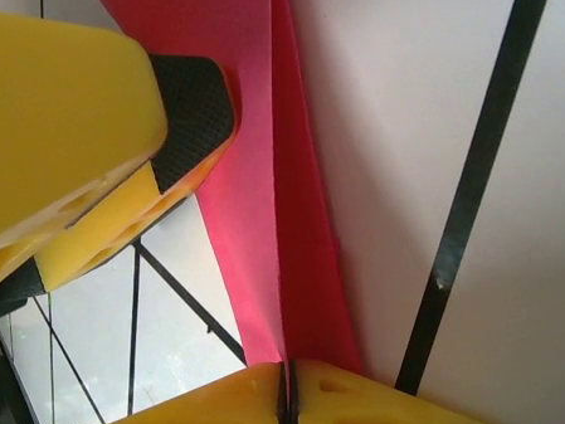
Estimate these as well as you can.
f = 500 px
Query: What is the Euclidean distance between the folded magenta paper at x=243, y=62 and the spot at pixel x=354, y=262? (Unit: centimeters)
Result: 4.2
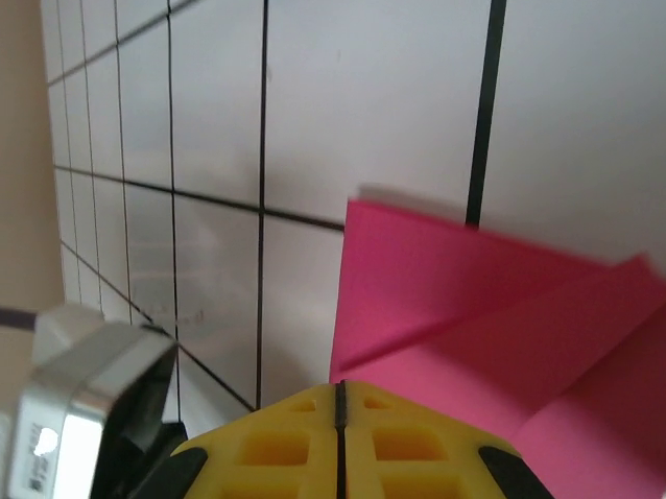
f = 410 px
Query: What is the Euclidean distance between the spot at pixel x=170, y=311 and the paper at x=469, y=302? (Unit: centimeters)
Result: 22.3
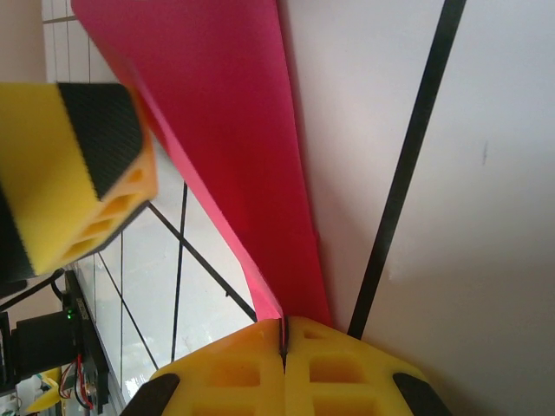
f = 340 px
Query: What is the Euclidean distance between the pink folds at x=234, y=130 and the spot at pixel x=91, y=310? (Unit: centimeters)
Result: 39.3
